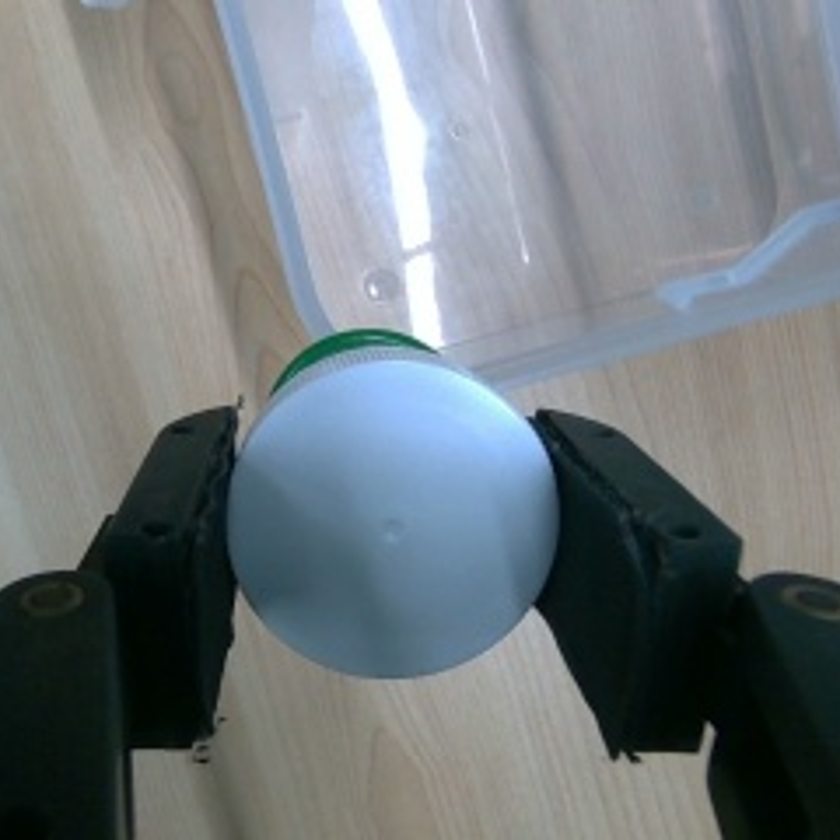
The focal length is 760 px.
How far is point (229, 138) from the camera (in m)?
0.26
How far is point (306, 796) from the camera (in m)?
0.28
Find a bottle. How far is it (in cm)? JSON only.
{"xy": [383, 533], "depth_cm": 8.8}
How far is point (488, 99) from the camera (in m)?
0.27
